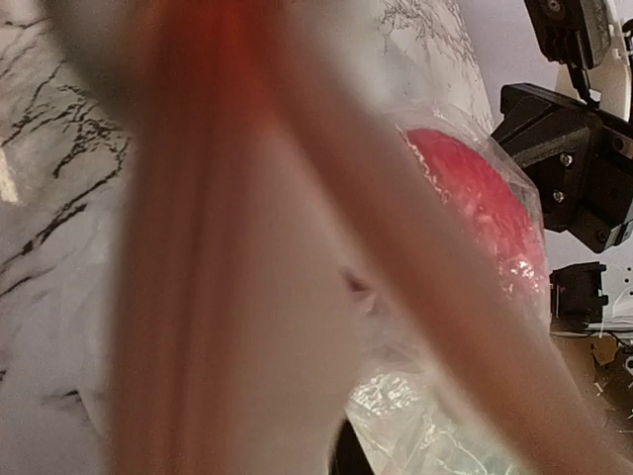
distance from the point at (324, 325) to the point at (143, 351) (metres)? Tell me briefly. -> ~0.065 m
Using depth, how far is the point at (77, 76) from the point at (152, 254) (metres)? Tell me briefly. -> Roughly 0.045 m.
From the camera's point of view, is the point at (77, 76) or the point at (324, 325) farther away? Tell me briefly. -> The point at (324, 325).
